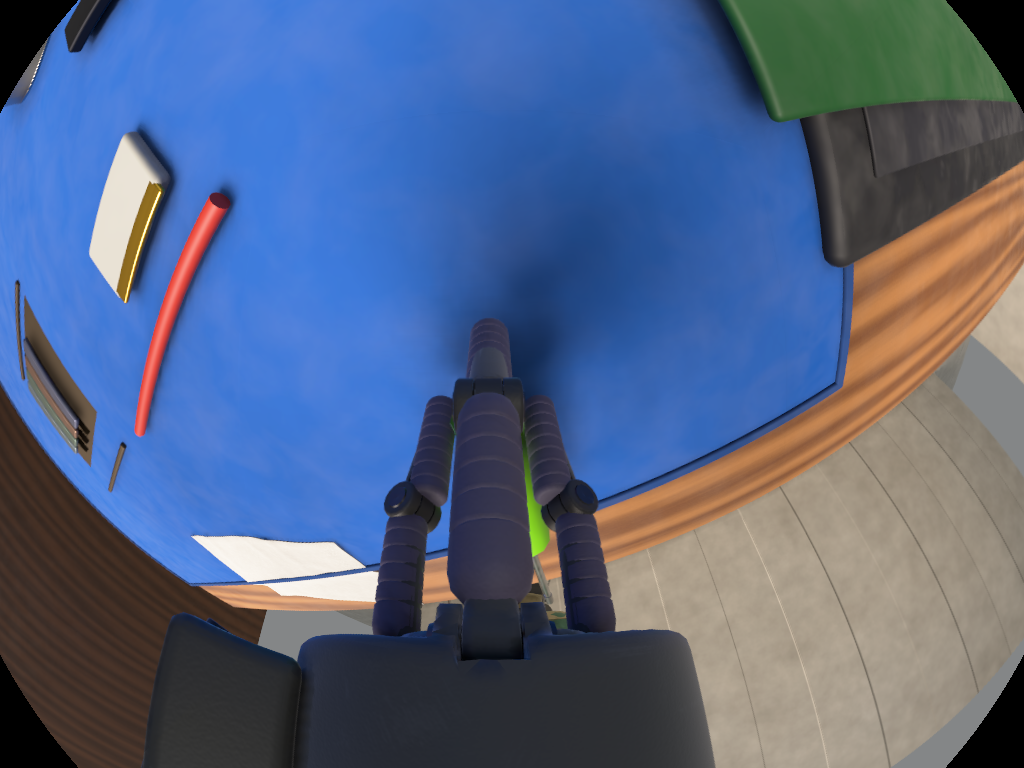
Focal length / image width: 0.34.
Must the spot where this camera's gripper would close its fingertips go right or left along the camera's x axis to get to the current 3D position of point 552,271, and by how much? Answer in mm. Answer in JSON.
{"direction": "right", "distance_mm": 25}

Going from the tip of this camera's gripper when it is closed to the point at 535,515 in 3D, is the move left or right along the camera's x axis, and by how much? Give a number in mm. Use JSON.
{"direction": "right", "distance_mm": 20}

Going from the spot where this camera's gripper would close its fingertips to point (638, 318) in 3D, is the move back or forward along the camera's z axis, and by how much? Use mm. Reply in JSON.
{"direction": "forward", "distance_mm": 20}

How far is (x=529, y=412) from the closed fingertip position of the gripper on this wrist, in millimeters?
17

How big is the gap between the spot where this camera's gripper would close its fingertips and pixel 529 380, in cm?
4.2

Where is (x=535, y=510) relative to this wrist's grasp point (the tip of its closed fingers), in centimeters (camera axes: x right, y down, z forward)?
(2.0, 5.3, 2.7)

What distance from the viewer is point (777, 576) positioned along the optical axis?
125.9 cm

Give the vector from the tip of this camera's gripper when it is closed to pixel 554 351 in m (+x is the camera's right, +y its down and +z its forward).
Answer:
(0.028, -0.022, 0.029)

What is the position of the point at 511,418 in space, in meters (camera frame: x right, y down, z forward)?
(0.000, 0.007, 0.072)

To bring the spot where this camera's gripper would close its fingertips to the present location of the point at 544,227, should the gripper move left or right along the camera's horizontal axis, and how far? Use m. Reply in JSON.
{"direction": "right", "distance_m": 0.021}

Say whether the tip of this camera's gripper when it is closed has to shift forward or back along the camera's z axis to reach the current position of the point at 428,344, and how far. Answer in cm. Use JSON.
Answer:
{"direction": "forward", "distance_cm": 2.4}

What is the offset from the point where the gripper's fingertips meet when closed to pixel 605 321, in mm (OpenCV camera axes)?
(51, -36, 20)

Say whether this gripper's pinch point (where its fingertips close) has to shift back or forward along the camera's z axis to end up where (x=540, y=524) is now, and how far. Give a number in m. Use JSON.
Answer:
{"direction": "forward", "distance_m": 0.037}

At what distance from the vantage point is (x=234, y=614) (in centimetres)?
90.8

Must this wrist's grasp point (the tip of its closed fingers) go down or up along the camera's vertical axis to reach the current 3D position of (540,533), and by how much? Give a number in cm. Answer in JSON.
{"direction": "down", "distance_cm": 7.1}

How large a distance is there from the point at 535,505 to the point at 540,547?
3.9 centimetres

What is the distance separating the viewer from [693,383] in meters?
0.176

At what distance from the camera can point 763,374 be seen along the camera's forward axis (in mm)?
174
